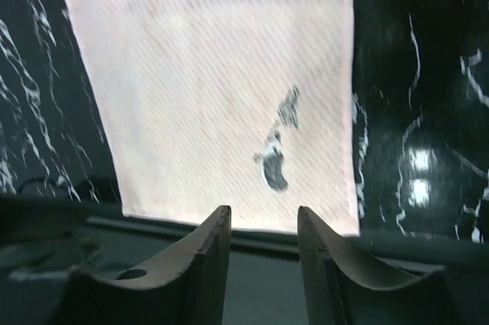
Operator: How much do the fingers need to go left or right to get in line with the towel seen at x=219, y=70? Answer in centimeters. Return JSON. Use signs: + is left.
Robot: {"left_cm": 3.5}
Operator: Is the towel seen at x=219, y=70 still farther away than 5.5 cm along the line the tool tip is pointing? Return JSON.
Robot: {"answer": true}
